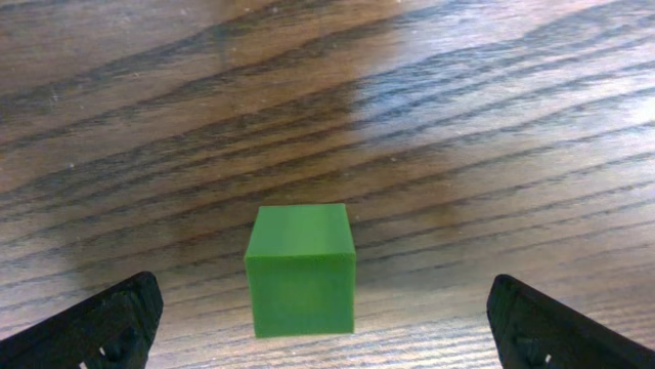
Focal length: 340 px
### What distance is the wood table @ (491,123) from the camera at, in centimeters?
9.5 centimeters

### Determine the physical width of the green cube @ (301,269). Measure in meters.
0.026 meters

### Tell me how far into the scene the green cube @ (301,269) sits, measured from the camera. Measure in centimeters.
8.0 centimeters

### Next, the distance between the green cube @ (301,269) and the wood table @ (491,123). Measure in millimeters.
67 millimeters

